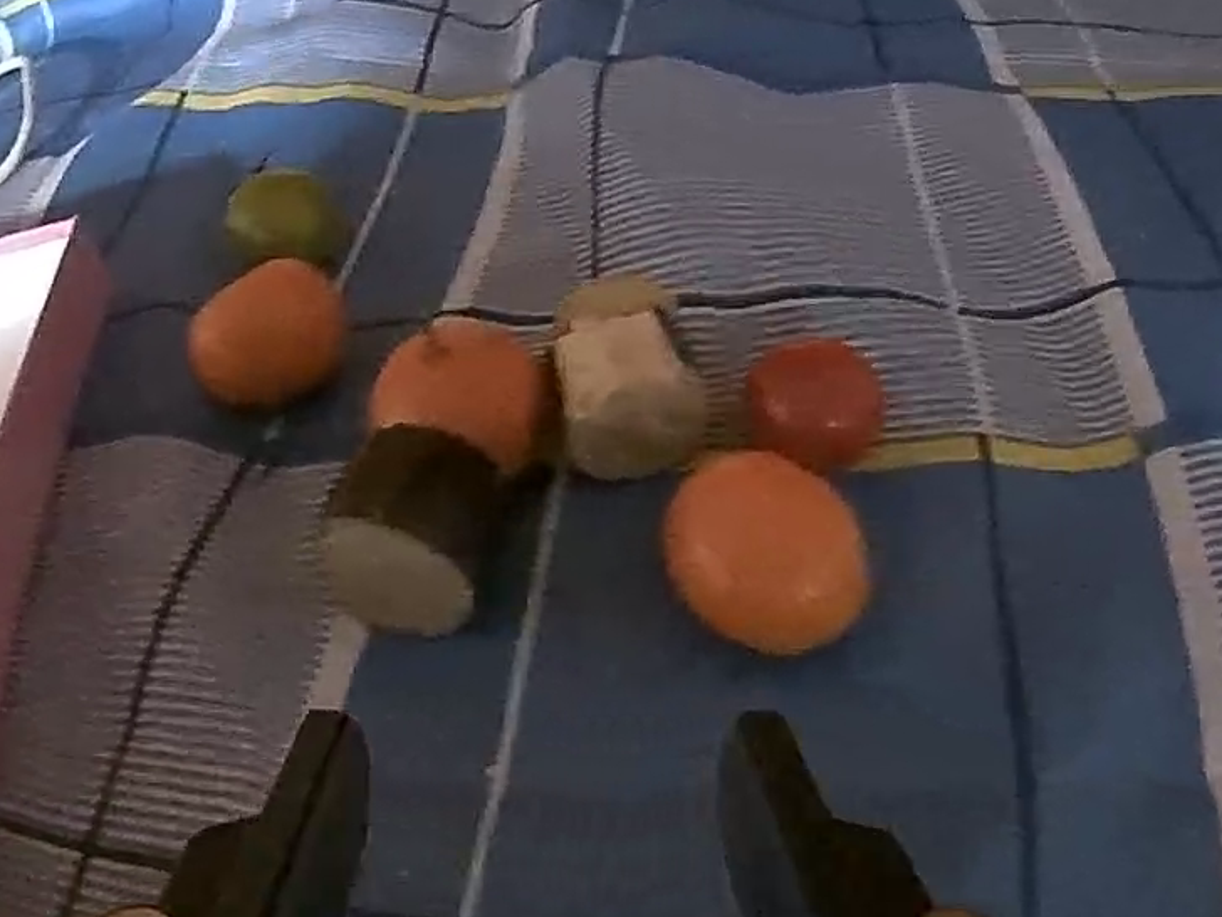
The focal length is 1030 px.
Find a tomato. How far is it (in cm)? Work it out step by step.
Location: (816, 402)
Opposite edges: (747, 410), (886, 402)
Apparent span = √((886 - 747)² + (410 - 402)²) = 139 px
True span ≈ 2.9 cm
Distance = focal length · true span / apparent span = 1030 · 2.9 / 139 = 21.5 cm
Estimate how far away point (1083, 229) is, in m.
0.244
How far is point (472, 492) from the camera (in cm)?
19.5
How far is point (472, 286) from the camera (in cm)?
27.8
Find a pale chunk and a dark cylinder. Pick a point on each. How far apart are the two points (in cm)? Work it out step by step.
Pale chunk: pixel (630, 382), depth ≈ 20.6 cm
Dark cylinder: pixel (410, 544), depth ≈ 18.7 cm
Difference in the image plane ≈ 5.2 cm
Depth difference = 20.6 - 18.7 = 1.9 cm
Total distance = √(difference in the image plane² + depth difference²) = √(5.2² + 1.9²) = 5.5 cm
